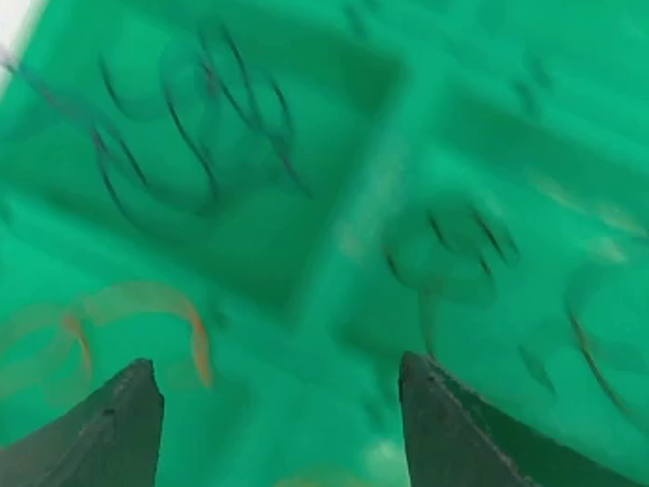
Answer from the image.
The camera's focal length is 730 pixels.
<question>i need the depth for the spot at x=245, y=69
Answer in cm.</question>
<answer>33.7 cm</answer>
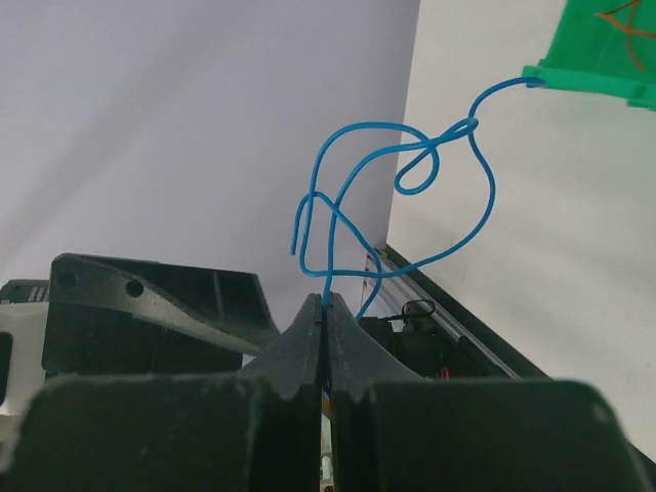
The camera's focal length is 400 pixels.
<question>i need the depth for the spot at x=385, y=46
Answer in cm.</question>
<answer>70.1 cm</answer>
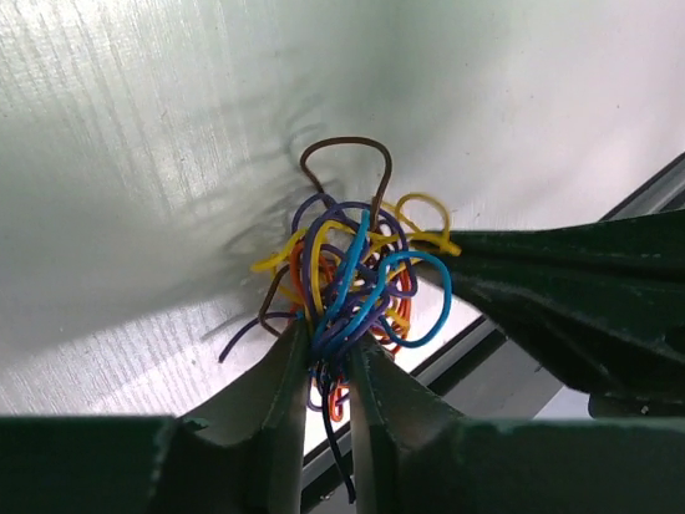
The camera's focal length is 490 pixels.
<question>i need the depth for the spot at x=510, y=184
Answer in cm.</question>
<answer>23.9 cm</answer>
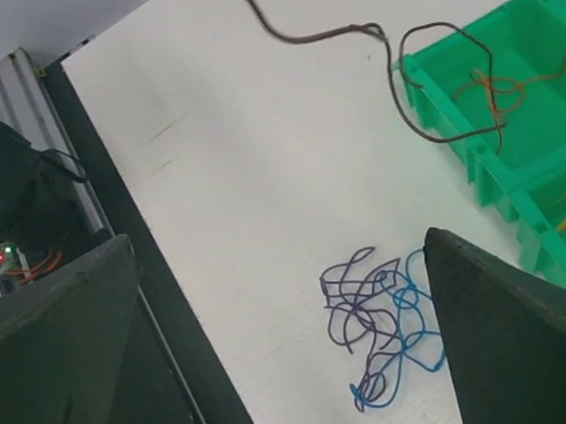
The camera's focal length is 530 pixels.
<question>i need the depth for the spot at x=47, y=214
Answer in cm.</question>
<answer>47.1 cm</answer>
